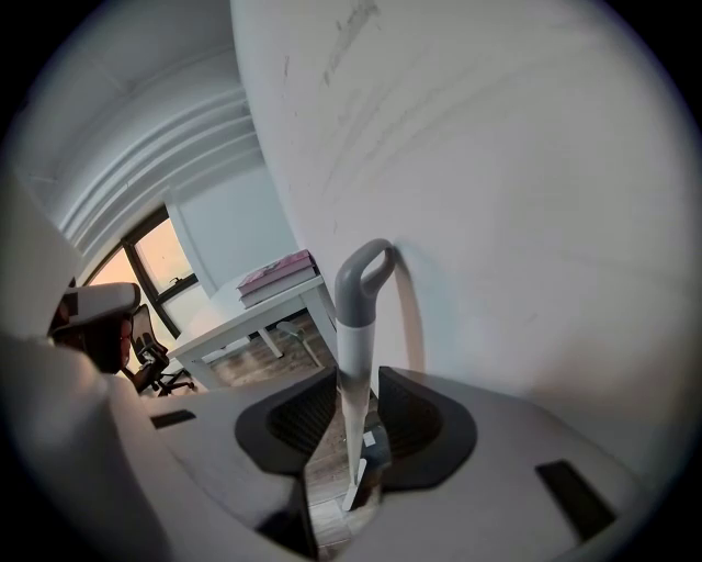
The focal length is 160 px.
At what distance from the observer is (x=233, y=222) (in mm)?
1310

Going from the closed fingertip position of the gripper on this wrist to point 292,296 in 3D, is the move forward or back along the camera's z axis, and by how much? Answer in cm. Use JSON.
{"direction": "forward", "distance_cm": 37.8}

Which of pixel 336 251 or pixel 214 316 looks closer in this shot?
pixel 336 251

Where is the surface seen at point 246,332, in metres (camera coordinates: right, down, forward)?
(-0.336, 0.147, 0.464)

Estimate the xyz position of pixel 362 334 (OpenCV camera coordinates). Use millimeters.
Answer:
(5, 25, 82)

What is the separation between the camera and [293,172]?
0.799 feet

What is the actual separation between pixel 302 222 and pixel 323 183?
0.29 m

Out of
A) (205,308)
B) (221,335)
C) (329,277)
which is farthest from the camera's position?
(205,308)

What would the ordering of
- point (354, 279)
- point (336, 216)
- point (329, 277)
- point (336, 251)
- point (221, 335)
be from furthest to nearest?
point (221, 335), point (329, 277), point (336, 251), point (336, 216), point (354, 279)

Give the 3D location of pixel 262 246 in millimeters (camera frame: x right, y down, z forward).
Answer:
(-873, -382, 1479)

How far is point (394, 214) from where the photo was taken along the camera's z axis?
0.07 metres

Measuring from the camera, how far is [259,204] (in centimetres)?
135.3

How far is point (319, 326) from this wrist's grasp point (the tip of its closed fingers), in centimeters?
47.5

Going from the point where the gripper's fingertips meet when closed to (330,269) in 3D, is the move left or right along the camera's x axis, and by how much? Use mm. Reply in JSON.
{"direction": "left", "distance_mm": 32}

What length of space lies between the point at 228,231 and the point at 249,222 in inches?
8.73

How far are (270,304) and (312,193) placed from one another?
0.38m

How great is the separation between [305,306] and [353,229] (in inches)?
17.35

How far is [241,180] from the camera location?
1223 millimetres

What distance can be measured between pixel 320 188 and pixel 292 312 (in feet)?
1.41

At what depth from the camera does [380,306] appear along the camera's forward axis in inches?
5.72

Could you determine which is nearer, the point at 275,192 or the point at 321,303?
the point at 321,303

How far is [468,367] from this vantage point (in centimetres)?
6.5

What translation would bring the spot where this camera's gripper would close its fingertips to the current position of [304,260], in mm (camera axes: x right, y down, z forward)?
(-137, -128, 378)

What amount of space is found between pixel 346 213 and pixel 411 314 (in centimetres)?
8.9

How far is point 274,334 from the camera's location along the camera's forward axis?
1667 mm

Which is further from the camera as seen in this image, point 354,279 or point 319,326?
point 319,326

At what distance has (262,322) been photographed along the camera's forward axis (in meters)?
0.48
